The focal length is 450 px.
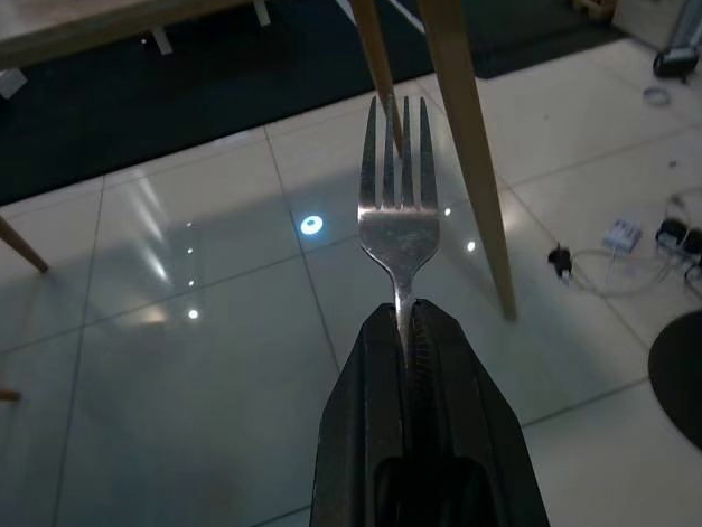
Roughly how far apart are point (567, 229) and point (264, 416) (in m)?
0.78

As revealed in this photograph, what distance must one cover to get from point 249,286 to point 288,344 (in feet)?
0.65

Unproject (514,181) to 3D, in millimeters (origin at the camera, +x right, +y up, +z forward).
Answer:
(421, 210, 1172)

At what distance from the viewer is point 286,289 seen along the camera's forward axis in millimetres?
1054

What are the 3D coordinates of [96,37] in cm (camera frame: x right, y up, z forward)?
(-19.5, 17.3, 35.0)

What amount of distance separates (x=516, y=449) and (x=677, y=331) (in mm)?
970

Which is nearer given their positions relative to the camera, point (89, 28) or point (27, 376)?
point (89, 28)

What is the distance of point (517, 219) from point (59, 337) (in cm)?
110.7

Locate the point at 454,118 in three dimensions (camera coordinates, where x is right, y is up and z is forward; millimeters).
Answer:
(135, 191, 598)

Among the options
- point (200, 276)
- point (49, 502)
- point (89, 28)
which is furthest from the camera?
point (200, 276)

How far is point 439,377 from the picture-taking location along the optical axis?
76 mm

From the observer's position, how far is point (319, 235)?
1.15m

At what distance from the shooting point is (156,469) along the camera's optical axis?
0.84 metres

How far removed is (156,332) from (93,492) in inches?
12.83

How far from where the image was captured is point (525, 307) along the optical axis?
3.050 feet

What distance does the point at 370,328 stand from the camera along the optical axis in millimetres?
95

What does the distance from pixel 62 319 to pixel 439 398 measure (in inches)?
49.08

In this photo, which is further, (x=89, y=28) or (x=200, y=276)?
(x=200, y=276)

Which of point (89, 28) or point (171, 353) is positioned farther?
point (171, 353)

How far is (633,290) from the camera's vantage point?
0.92m

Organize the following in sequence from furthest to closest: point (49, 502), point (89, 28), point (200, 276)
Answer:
point (200, 276), point (49, 502), point (89, 28)

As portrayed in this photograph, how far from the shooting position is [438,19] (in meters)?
0.50

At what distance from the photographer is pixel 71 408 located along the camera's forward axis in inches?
36.93
